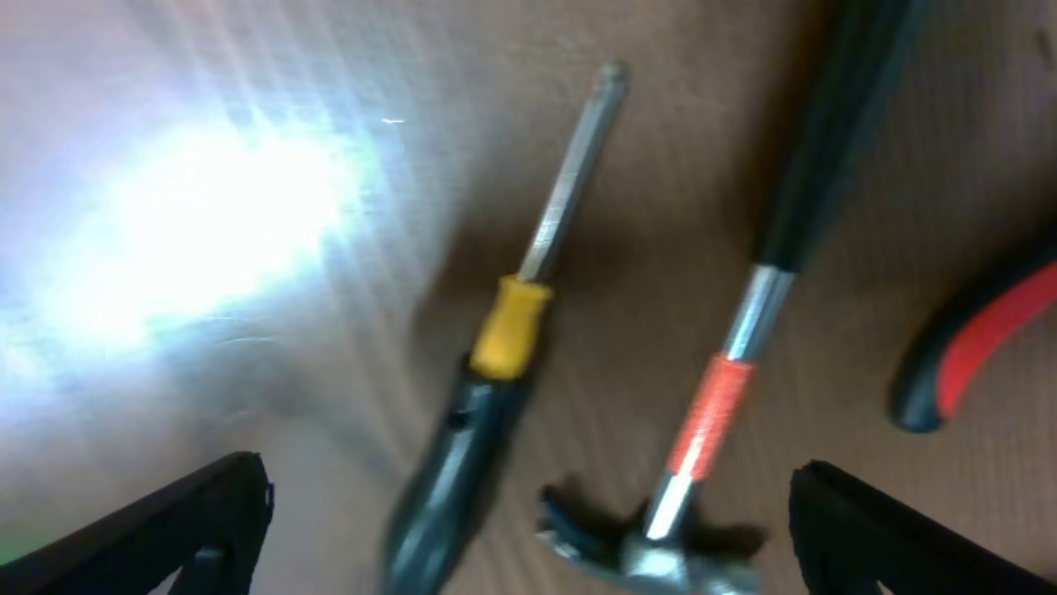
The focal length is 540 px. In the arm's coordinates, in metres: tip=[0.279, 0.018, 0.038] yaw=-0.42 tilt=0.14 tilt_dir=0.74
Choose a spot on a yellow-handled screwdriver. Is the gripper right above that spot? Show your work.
Yellow-handled screwdriver: pixel (441, 509)
Spot straight below the gripper: (520, 388)
Gap right in the picture ≈ -0.020 m
Gap up in the picture ≈ -0.032 m
Picture right, in the arm's axes = (cos(yaw), sin(yaw)) = (cos(-0.42), sin(-0.42)) = (0.913, -0.408)
Picture up, in the arm's axes = (-sin(yaw), cos(yaw)) = (0.408, 0.913)
Move = gap right · picture right + gap up · picture up = -0.020 · (0.913, -0.408) + (-0.032) · (0.408, 0.913) = (-0.031, -0.021) m
Goal = tip + move = (0.279, 0.018) + (-0.031, -0.021) = (0.248, -0.003) m
Distance to move = √((-0.031)² + (-0.021)²) = 0.037 m
Lined up (within 0.02 m)? 0.037 ≥ 0.02, so no
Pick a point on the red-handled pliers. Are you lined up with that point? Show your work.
Red-handled pliers: pixel (1011, 291)
Spot straight below the gripper: (520, 388)
Gap right in the picture ≈ 0.120 m
Gap up in the picture ≈ 0.024 m
Picture right, in the arm's axes = (cos(yaw), sin(yaw)) = (cos(-0.42), sin(-0.42)) = (0.913, -0.408)
Picture up, in the arm's axes = (-sin(yaw), cos(yaw)) = (0.408, 0.913)
Move = gap right · picture right + gap up · picture up = 0.120 · (0.913, -0.408) + 0.024 · (0.408, 0.913) = (0.119, -0.027) m
Goal = tip + move = (0.279, 0.018) + (0.119, -0.027) = (0.398, -0.009) m
Distance to move = √(0.119² + (-0.027)²) = 0.122 m
Lined up (within 0.02 m)? 0.122 ≥ 0.02, so no
